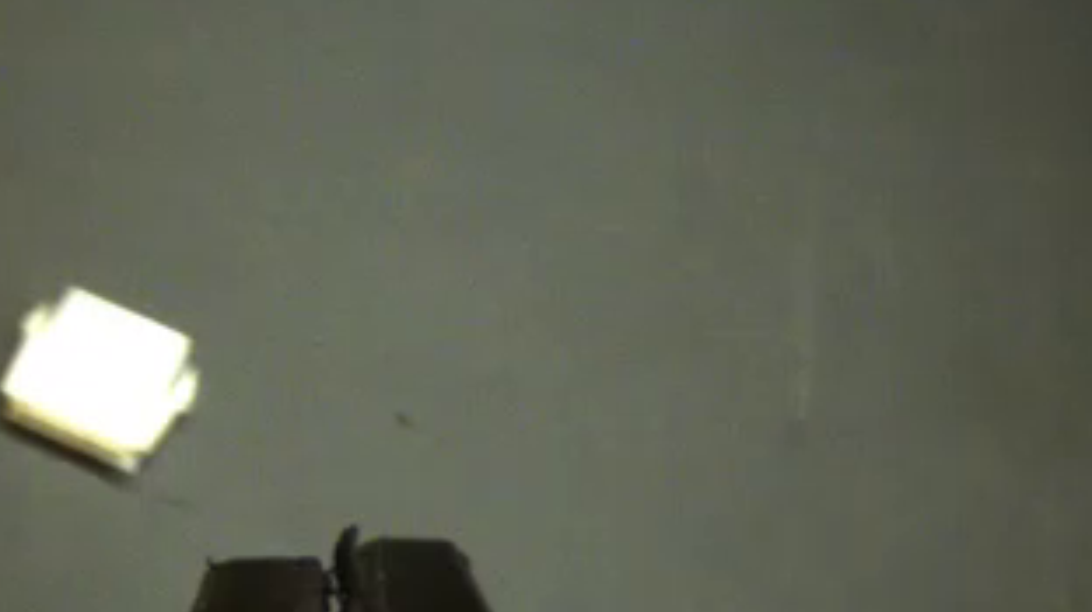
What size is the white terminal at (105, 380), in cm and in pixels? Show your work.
Real size ≈ 2.5 cm
Edges: (21, 344), (181, 414)
Size in pixels = √((181 − 21)² + (414 − 344)²) = 175 px
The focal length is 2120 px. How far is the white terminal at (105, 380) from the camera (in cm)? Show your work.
Distance from the camera = focal length × real size ÷ size in pixels = 2120 × 2.5 ÷ 175 = 30.3 cm
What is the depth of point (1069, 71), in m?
0.348
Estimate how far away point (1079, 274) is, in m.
0.329
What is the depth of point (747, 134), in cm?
33.6
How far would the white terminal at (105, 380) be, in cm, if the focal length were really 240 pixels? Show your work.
Distance from the camera = focal length × real size ÷ size in pixels = 240 × 2.5 ÷ 175 = 3.4 cm
